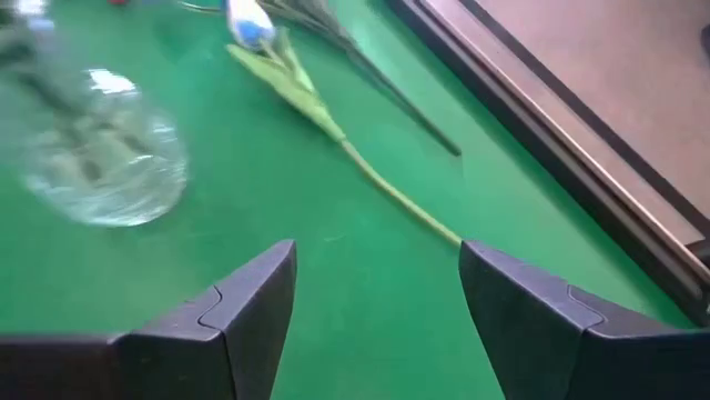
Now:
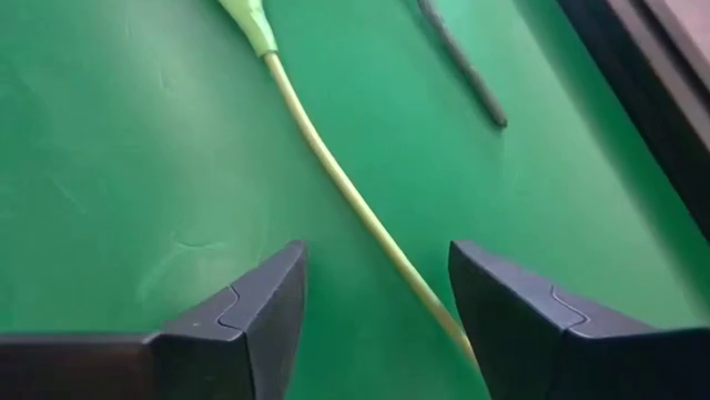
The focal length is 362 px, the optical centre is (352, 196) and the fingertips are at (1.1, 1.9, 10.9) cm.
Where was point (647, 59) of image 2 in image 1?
[519, 116]
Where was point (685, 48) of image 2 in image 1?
[533, 109]
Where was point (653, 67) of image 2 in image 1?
[527, 125]
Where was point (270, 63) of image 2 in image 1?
[343, 144]
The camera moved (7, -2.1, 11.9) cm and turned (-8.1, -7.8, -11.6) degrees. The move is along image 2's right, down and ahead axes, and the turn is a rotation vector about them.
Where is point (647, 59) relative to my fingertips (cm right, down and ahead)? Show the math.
Same point in image 1: (519, 116)
Lens distortion: small, but there's too little parallax to triangulate reliably
Estimated depth ~ 13.1 cm
Right of the camera = (x - centre x) * depth / focal length = (647 - 352) * 13.1 / 362 = 10.7 cm
Down from the camera = (y - centre y) * depth / focal length = (59 - 196) * 13.1 / 362 = -5.0 cm
Offset = (right, down, depth) - fingertips = (10.7, -5.0, 13.1) - (1.1, 1.9, 10.9) = (9.6, -6.9, 2.2) cm
Between the fingers? no
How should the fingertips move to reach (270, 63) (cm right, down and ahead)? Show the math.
Same point in image 1: (343, 144)
Lens distortion: small
Without the rotation = (343, 144) rotated by (8.1, 7.8, 11.6) degrees = (409, 94)
Shift in x = 409 - 270 = 139 px
Pixels from centre = 409 - 352 = 57 px
Depth = (focal length * move right - pixels from centre * move ahead) / shift = (362 * 7 - 57 * 11.9) / 139 = (2534 - 678.3) / 139 = 1855.7 / 139 = 13.4 cm
Right of the camera = (x - centre x) * depth / focal length = (270 - 352) * 13.4 / 362 = -3.0 cm
Down from the camera = (y - centre y) * depth / focal length = (63 - 196) * 13.4 / 362 = -4.9 cm
Offset = (right, down, depth) - fingertips = (-3.0, -4.9, 13.4) - (1.1, 1.9, 10.9) = (-4.1, -6.8, 2.5) cm
Between the fingers? no
